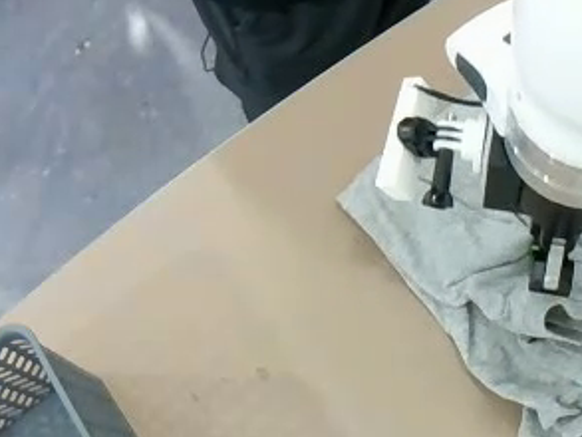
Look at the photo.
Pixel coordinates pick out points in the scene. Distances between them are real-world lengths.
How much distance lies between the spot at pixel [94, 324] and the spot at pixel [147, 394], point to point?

0.080 m or so.

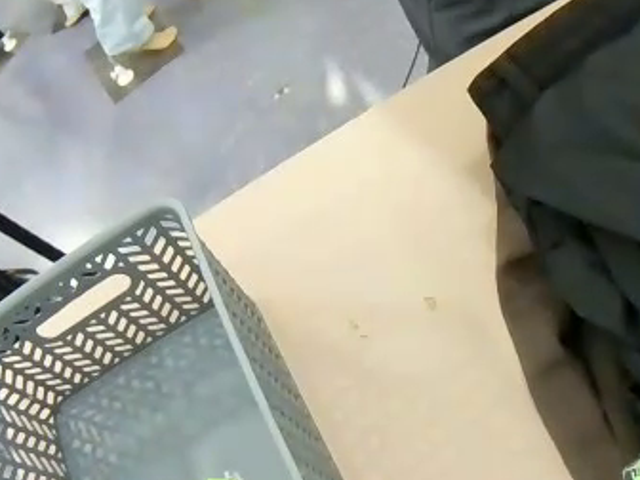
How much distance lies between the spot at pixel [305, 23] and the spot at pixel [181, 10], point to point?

0.530 m or so.

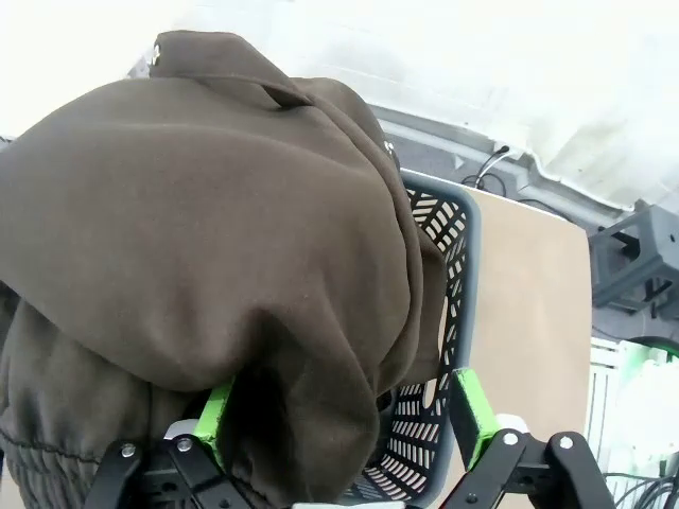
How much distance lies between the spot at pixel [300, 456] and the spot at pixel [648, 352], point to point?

0.679 m or so.

